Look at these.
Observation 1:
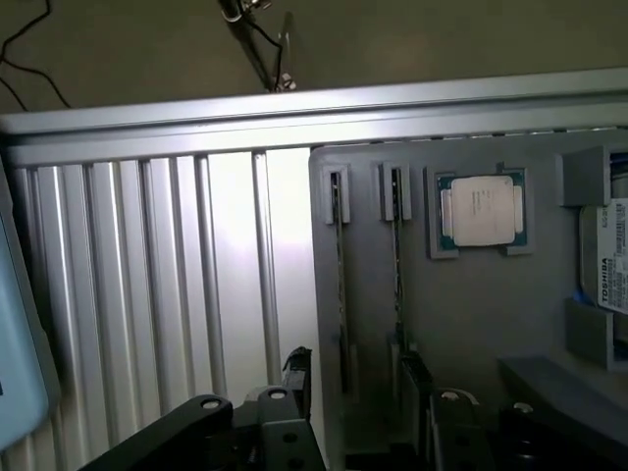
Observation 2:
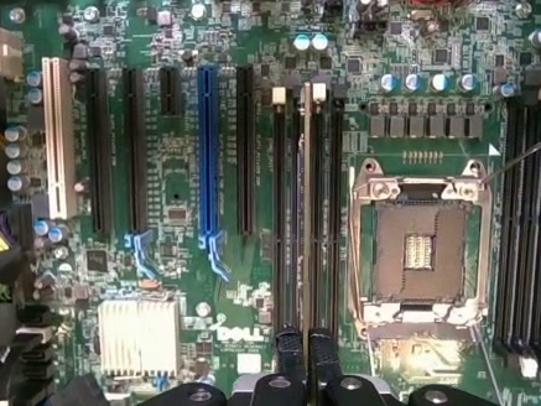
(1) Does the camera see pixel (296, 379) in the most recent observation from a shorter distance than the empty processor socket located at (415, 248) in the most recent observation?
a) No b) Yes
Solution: b
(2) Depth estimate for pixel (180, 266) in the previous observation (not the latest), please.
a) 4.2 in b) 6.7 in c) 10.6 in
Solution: c
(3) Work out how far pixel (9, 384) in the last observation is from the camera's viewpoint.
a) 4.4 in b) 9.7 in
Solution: b
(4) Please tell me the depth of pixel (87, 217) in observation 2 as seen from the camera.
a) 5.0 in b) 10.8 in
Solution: b
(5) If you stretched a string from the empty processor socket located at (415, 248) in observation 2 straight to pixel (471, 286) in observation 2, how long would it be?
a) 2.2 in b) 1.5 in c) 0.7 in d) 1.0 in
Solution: b
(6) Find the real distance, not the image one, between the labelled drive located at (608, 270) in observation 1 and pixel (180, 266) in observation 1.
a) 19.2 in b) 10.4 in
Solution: b
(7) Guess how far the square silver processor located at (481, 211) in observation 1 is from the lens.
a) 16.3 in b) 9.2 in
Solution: b
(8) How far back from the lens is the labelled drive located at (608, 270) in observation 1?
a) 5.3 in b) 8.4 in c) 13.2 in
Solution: b
